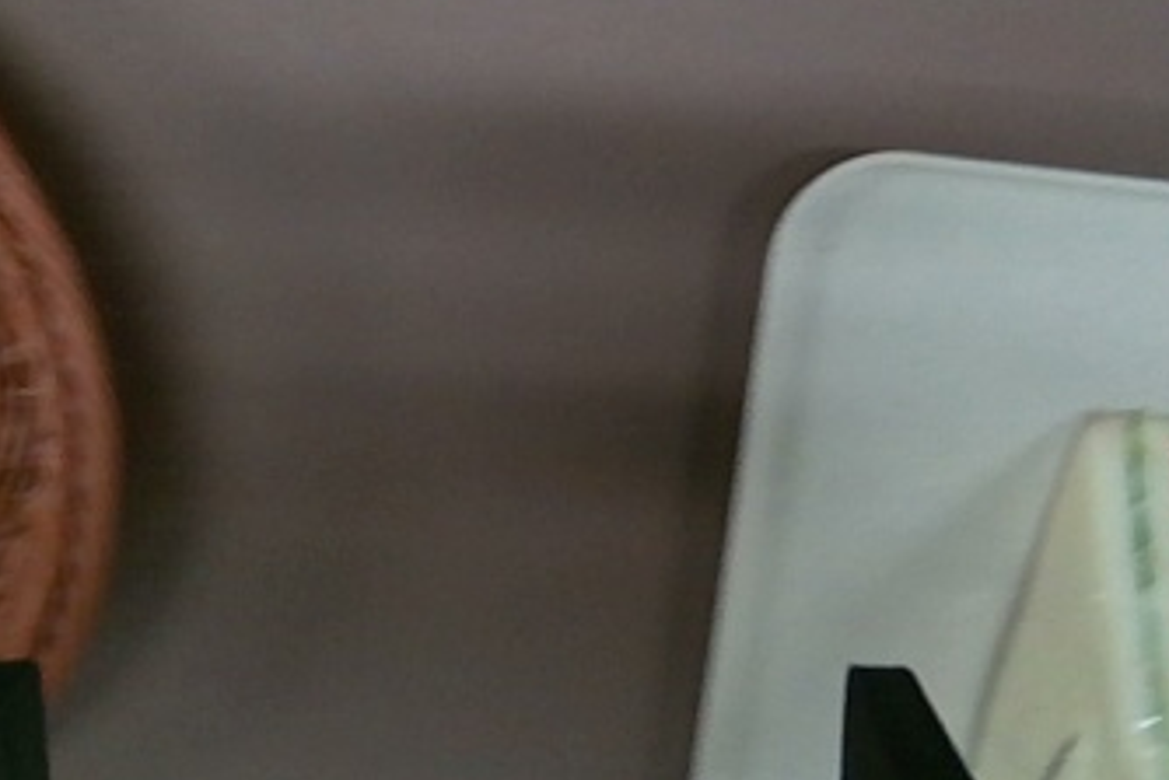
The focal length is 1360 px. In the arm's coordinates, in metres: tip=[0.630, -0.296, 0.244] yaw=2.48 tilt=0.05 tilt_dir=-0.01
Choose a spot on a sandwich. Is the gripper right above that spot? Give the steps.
Sandwich: at (1160, 652)
Where the gripper would land: (542, 268)
Error right in the picture: about 0.166 m
Error up in the picture: about -0.094 m
Picture right, in the arm's axes = (cos(yaw), sin(yaw)) = (cos(2.48), sin(2.48)) = (-0.789, 0.614)
Picture up, in the arm's axes = (-sin(yaw), cos(yaw)) = (-0.614, -0.789)
Move = error right * picture right + error up * picture up = 0.166 * (-0.789, 0.614) + (-0.094) * (-0.614, -0.789) = (-0.073, 0.176) m
Goal = tip + move = (0.630, -0.296) + (-0.073, 0.176) = (0.557, -0.120) m
Distance to move = sqrt((-0.073)^2 + 0.176^2) = 0.191 m
Lined up (within 0.02 m)? 0.191 >= 0.02, so no
